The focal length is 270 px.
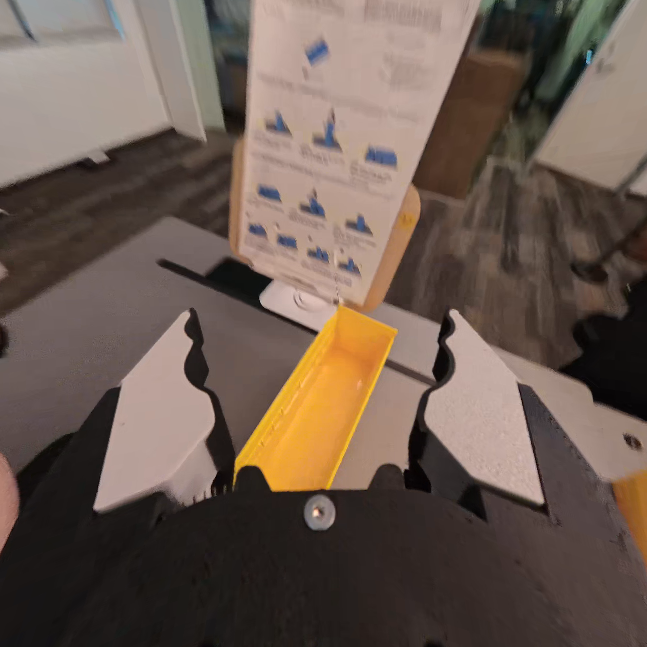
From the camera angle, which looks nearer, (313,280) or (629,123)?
(313,280)

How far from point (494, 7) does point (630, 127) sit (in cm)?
348.8

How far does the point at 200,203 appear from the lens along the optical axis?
218.9 centimetres

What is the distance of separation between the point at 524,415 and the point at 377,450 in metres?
0.468

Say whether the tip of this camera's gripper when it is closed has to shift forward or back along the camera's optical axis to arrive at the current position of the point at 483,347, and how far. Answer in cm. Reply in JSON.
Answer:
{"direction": "back", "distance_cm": 5.5}

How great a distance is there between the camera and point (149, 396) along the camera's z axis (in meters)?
0.079

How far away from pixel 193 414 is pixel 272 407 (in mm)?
280

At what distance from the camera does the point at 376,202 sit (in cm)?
42.2

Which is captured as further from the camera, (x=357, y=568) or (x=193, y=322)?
(x=193, y=322)

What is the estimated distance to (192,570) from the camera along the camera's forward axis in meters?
0.043

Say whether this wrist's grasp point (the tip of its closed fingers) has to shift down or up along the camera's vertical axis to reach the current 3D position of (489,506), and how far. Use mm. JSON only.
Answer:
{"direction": "down", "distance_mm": 50}

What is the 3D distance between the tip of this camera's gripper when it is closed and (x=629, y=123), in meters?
4.301

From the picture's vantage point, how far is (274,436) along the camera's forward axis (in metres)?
0.385

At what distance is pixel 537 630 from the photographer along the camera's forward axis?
38 millimetres

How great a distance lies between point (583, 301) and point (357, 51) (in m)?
2.269

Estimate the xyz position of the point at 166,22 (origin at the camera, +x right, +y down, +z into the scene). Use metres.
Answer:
(-1.336, -2.556, 2.307)

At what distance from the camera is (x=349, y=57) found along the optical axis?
1.189 feet

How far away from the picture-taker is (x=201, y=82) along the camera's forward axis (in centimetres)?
279.1

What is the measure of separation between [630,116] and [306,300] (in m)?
4.023

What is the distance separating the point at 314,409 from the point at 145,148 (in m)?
3.397

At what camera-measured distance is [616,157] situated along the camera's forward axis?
2.804 m

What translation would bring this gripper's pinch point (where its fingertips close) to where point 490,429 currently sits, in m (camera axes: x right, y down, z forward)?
(0.044, 0.040, -0.084)

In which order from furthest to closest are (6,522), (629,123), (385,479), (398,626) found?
(629,123) > (6,522) > (385,479) > (398,626)

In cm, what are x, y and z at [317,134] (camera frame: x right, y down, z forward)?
(-0.9, -28.8, 41.4)

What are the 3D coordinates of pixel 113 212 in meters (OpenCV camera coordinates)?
(-1.561, -0.824, 2.014)

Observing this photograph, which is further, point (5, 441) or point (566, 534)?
point (5, 441)

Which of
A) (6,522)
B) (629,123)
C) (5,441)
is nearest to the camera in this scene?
(6,522)
